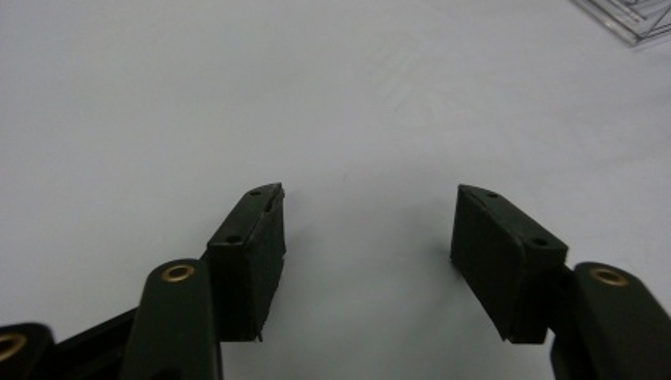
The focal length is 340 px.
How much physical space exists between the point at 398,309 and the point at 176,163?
9.9 centimetres

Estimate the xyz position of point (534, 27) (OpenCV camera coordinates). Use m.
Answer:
(0.097, -0.080, 0.167)

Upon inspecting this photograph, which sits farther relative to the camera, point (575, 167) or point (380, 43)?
point (380, 43)

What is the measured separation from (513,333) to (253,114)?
120 millimetres

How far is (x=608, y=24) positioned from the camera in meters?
0.17

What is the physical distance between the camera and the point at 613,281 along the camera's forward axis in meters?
0.06

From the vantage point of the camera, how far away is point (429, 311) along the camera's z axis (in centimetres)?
10.9

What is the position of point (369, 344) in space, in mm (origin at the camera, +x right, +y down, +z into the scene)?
(10, 47, 104)

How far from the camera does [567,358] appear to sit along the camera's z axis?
0.203 ft

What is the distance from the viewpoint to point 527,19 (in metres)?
0.17

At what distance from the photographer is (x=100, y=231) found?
0.12 m

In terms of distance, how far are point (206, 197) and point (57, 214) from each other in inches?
2.12

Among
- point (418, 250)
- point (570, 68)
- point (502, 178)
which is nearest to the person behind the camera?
point (418, 250)

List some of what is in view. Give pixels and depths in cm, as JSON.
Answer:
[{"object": "box", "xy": [632, 19], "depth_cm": 16.2}]

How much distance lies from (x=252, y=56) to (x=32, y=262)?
0.12 meters

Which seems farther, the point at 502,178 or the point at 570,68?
the point at 570,68

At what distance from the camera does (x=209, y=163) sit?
0.14 metres

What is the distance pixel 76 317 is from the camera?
107mm
